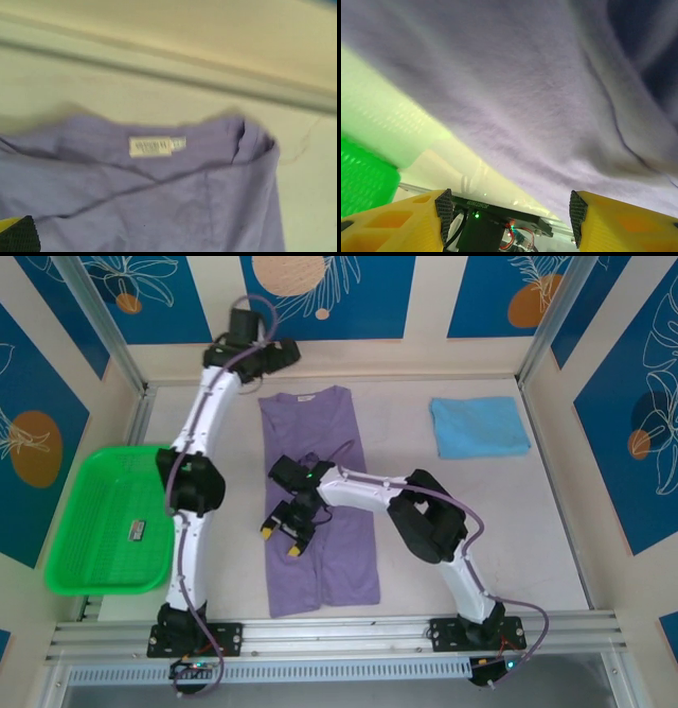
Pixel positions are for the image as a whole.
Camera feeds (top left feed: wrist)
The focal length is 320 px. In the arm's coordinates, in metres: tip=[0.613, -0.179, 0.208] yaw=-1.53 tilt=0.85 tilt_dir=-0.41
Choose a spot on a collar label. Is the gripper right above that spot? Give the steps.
Collar label: at (156, 146)
Where the gripper would land: (90, 220)
Gap right in the picture ≈ 0.055 m
Gap up in the picture ≈ 0.065 m
Picture right, in the arm's axes = (cos(yaw), sin(yaw)) = (cos(-1.53), sin(-1.53)) = (0.041, -0.999)
Picture up, in the arm's axes = (-sin(yaw), cos(yaw)) = (0.999, 0.041)
Move = gap right * picture right + gap up * picture up = 0.055 * (0.041, -0.999) + 0.065 * (0.999, 0.041) = (0.067, -0.052) m
Goal = tip + move = (0.613, -0.179) + (0.067, -0.052) = (0.680, -0.231) m
Distance to move = sqrt(0.067^2 + (-0.052)^2) = 0.085 m
Lined up (within 0.02 m)? 0.085 >= 0.02, so no
